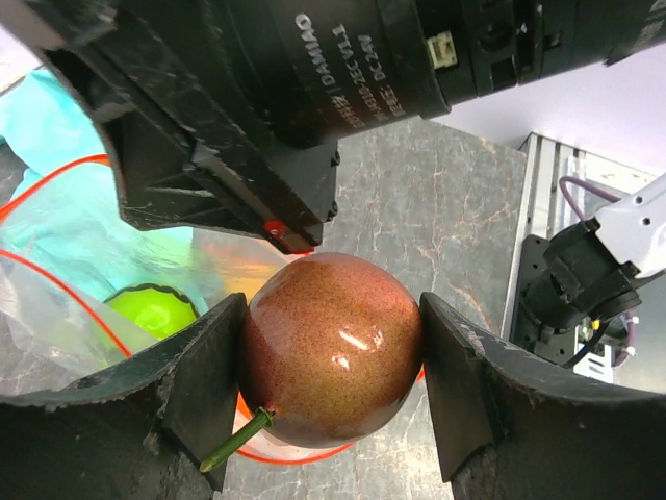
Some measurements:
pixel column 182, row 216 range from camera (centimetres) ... 15.9
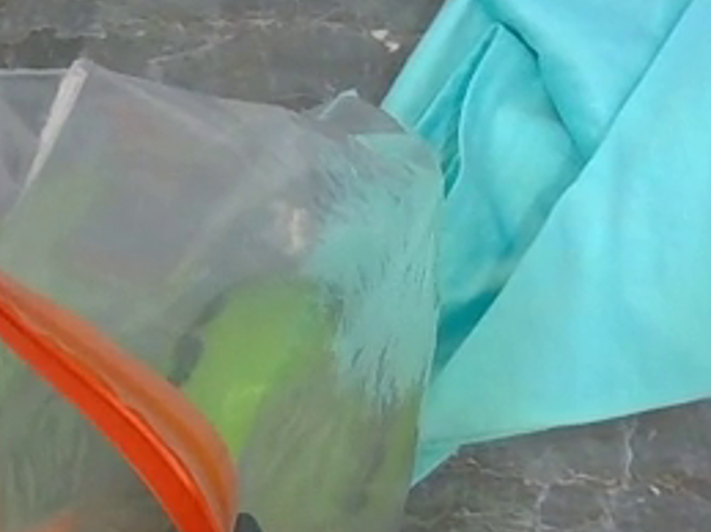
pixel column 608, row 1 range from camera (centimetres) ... 42.4
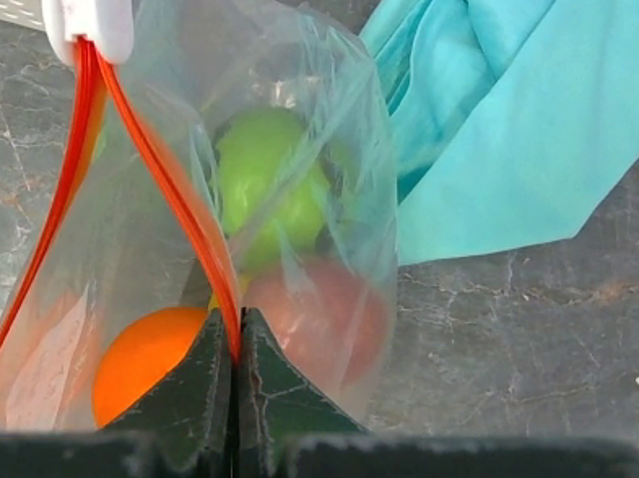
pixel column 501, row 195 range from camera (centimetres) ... 36.8
